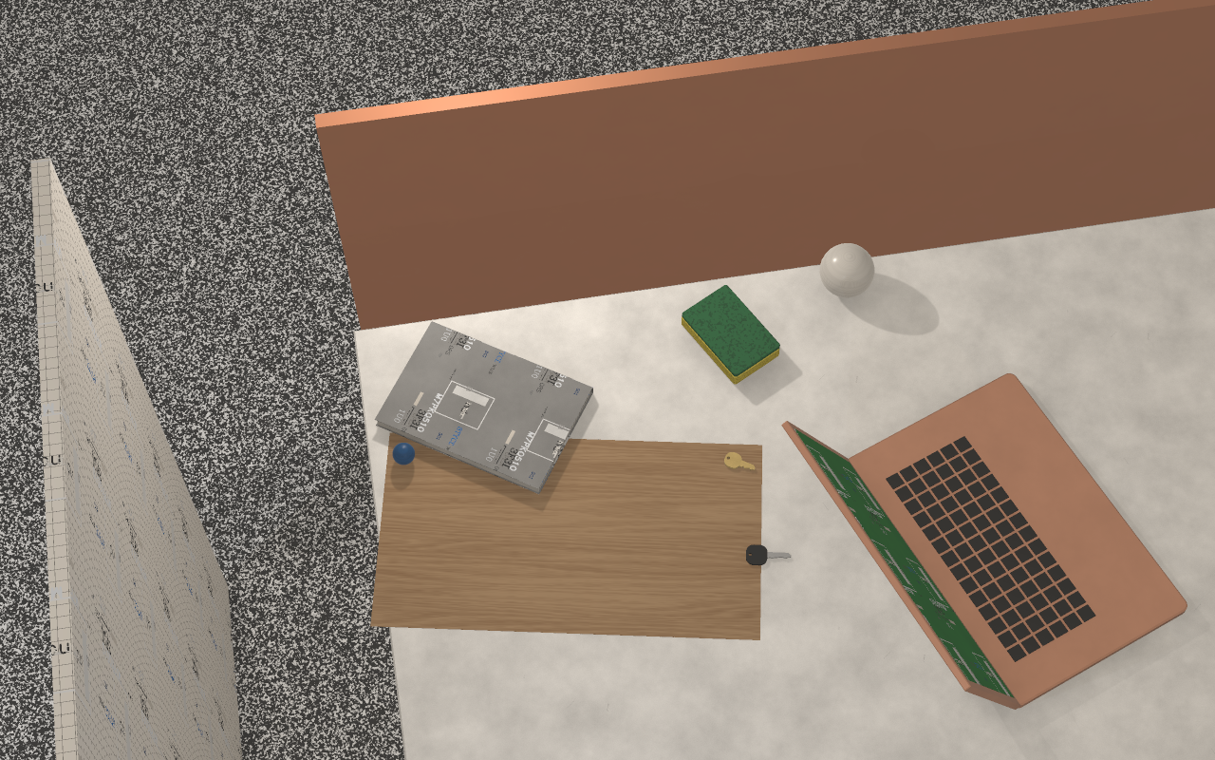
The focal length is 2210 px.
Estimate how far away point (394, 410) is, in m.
2.627
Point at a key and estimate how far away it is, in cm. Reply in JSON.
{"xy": [761, 555], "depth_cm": 254.7}
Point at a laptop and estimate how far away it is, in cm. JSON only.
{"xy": [999, 542], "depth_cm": 254.1}
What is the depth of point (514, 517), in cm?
257.7
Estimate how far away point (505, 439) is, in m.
2.607
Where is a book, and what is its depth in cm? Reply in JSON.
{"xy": [484, 407], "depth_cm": 262.8}
